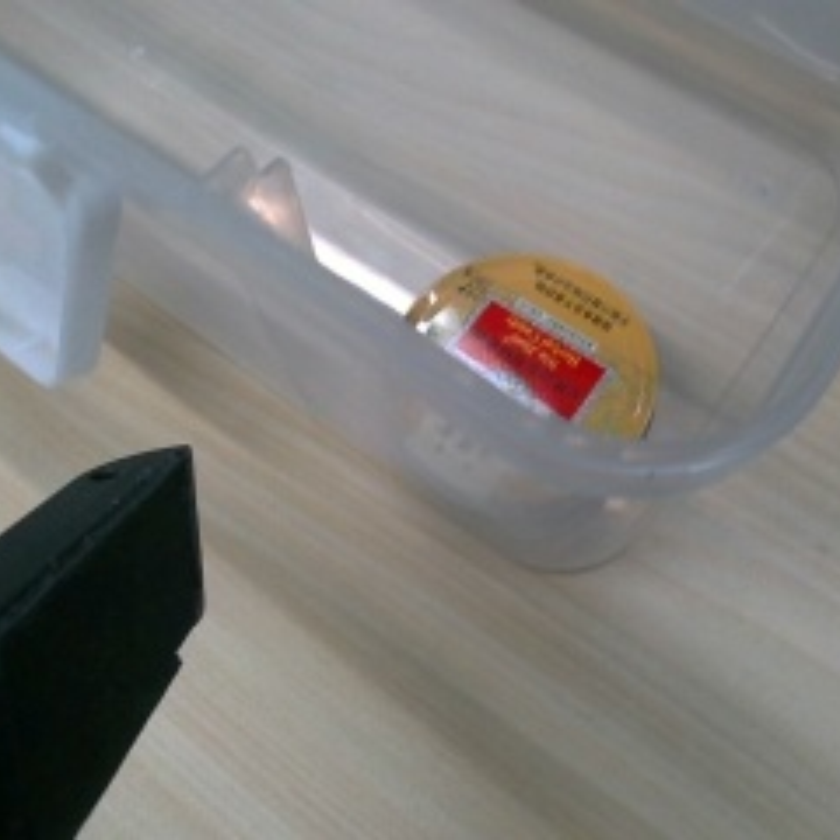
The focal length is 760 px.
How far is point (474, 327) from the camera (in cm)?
20.5
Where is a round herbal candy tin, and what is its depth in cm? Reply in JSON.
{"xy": [519, 313], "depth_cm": 20.6}
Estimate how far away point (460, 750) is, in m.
0.188
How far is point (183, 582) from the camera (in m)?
0.086
